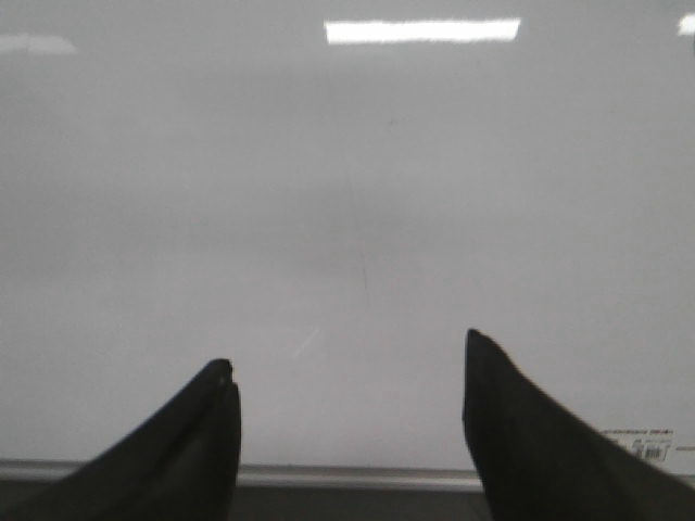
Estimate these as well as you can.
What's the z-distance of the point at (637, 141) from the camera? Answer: Its depth is about 30 cm.
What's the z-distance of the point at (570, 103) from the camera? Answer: Its depth is about 29 cm.
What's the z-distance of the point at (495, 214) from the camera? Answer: Its depth is about 31 cm.
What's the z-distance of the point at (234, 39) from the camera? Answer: Its depth is about 29 cm.
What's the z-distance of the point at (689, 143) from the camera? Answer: Its depth is about 30 cm.
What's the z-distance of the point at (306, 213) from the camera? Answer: Its depth is about 32 cm.
